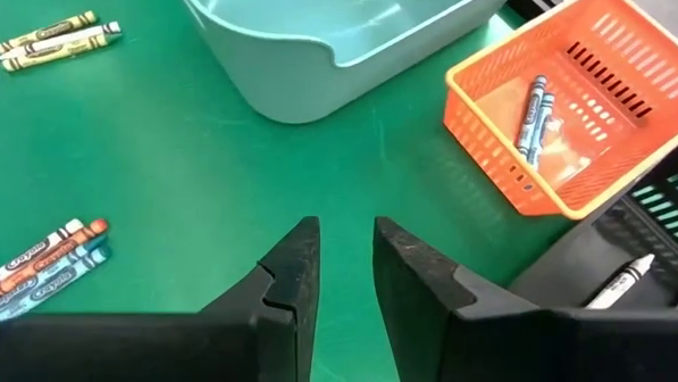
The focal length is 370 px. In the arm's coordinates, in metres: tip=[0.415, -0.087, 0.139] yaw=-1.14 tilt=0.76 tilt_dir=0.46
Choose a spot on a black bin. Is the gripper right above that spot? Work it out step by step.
Black bin: pixel (576, 265)
Going straight down, the gripper lands at: (341, 288)
Offset right in the picture ≈ 0.157 m
Offset up in the picture ≈ 0.014 m
Picture right, in the arm's axes = (cos(yaw), sin(yaw)) = (cos(-1.14), sin(-1.14)) = (0.418, -0.909)
Picture up, in the arm's axes = (-sin(yaw), cos(yaw)) = (0.909, 0.418)
Move = offset right × picture right + offset up × picture up = 0.157 × (0.418, -0.909) + 0.014 × (0.909, 0.418) = (0.078, -0.137) m
New position = tip + move = (0.415, -0.087) + (0.078, -0.137) = (0.493, -0.224) m
Distance to move = √(0.078² + (-0.137)²) = 0.158 m
Lined up (within 0.02 m)? 0.158 ≥ 0.02, so no
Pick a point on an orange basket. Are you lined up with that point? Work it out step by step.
Orange basket: pixel (571, 116)
Going straight down, the gripper lands at: (341, 288)
Offset right in the picture ≈ 0.181 m
Offset up in the picture ≈ 0.126 m
Picture right, in the arm's axes = (cos(yaw), sin(yaw)) = (cos(-1.14), sin(-1.14)) = (0.418, -0.909)
Picture up, in the arm's axes = (-sin(yaw), cos(yaw)) = (0.909, 0.418)
Move = offset right × picture right + offset up × picture up = 0.181 × (0.418, -0.909) + 0.126 × (0.909, 0.418) = (0.190, -0.112) m
New position = tip + move = (0.415, -0.087) + (0.190, -0.112) = (0.605, -0.199) m
Distance to move = √(0.190² + (-0.112)²) = 0.221 m
Lined up (within 0.02 m)? 0.221 ≥ 0.02, so no
